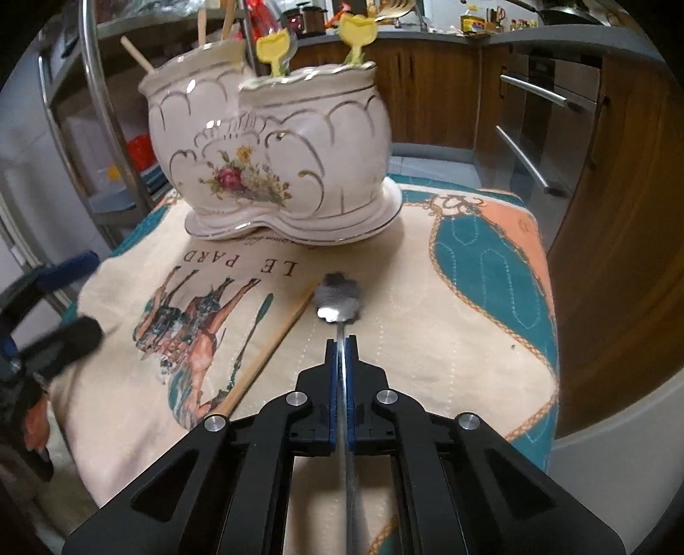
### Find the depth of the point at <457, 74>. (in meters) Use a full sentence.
From the lens, the point at <457, 74> is about 0.95 m away.

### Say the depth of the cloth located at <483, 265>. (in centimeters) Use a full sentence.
Looking through the camera, the cloth located at <483, 265> is about 16 cm away.

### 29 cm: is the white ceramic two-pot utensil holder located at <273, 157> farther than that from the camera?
no

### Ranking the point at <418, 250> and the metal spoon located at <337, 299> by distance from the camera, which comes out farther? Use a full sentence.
Between the metal spoon located at <337, 299> and the point at <418, 250>, the one that lies farther from the camera is the point at <418, 250>.

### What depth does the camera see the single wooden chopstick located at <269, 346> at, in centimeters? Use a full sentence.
The camera is separated from the single wooden chopstick located at <269, 346> by 14 cm.

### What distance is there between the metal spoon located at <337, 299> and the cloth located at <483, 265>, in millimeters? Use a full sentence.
A straight line from the metal spoon located at <337, 299> to the cloth located at <483, 265> would be 99 mm long.

